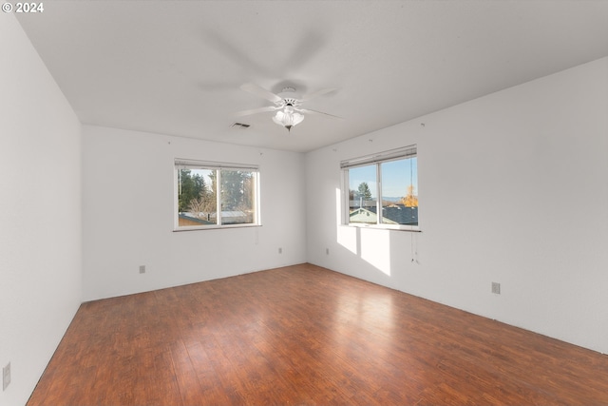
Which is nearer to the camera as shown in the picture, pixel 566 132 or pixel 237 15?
pixel 237 15

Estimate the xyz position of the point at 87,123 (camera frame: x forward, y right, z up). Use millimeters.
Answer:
(3668, -3012, 1112)

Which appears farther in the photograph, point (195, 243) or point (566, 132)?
point (195, 243)

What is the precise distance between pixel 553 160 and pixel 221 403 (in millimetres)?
3484

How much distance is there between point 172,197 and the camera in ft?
14.3

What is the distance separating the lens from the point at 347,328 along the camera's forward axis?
2.76 metres

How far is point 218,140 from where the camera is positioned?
467cm

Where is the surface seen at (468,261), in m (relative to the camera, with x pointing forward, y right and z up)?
(3.15, 1.97, -0.69)

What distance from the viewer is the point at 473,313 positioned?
3078 mm

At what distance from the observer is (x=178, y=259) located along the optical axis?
4359mm

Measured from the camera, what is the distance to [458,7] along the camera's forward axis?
163 cm

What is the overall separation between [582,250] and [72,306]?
5.31 meters

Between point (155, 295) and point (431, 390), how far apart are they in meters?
3.73

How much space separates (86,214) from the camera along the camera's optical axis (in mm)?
3703

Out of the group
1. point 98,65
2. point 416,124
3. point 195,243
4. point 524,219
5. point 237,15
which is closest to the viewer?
point 237,15

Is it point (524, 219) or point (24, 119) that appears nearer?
point (24, 119)

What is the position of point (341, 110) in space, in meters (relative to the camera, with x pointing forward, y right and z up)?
(3.33, 0.48, 1.17)

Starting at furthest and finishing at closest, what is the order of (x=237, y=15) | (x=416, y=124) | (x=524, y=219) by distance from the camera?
1. (x=416, y=124)
2. (x=524, y=219)
3. (x=237, y=15)

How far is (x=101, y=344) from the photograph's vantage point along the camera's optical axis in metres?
2.51

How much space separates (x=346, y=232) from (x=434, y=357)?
2844 mm

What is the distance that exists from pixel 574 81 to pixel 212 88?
11.1 feet

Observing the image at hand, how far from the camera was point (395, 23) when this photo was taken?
1.76 metres

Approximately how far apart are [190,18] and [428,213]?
11.0 ft
